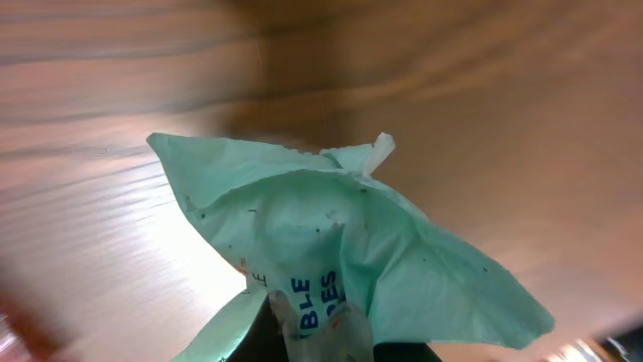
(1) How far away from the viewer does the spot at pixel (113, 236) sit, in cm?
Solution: 17.5 centimetres
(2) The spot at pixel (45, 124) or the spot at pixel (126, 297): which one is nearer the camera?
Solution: the spot at pixel (45, 124)
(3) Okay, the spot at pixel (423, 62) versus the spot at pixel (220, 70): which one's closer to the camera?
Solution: the spot at pixel (220, 70)
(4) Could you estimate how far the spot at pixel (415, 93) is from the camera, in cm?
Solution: 19.2 centimetres
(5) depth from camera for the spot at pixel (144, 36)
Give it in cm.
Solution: 13.8 centimetres
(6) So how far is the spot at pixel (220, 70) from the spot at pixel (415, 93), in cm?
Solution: 11.1 centimetres
